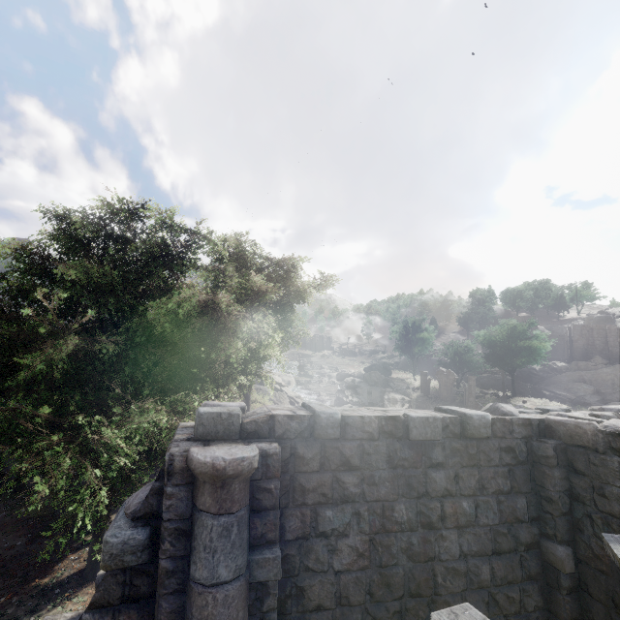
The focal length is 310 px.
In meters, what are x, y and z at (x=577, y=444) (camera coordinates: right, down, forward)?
(4.13, 2.07, 4.78)

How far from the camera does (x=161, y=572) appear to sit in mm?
3299

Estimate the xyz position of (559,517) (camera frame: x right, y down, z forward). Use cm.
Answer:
(383, 319, 476)

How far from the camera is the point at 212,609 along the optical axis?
313 cm

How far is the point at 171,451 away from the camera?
11.4 feet

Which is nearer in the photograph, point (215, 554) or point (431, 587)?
point (215, 554)

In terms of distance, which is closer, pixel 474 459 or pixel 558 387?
pixel 474 459

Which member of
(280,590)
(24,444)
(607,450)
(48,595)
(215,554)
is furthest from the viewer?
(48,595)

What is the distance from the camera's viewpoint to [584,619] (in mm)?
4598

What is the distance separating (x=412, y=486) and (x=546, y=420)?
107 inches

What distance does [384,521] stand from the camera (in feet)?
14.2

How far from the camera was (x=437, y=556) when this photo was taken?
175 inches

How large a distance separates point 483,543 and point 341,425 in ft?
9.52

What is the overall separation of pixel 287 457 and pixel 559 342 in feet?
290

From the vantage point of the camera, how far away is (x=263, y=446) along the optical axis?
3.77m

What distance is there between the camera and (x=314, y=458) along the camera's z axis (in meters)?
4.19

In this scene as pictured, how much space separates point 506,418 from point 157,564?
5.33 metres

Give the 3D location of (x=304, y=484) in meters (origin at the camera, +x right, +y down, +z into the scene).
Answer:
(-0.07, 2.32, 4.11)

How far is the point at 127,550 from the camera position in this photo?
3408mm

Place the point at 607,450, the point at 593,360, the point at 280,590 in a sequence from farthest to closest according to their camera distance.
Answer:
the point at 593,360 → the point at 607,450 → the point at 280,590

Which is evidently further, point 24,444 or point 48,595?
point 48,595

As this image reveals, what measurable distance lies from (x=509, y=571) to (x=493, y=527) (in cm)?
66

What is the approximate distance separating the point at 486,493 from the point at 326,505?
2612 millimetres
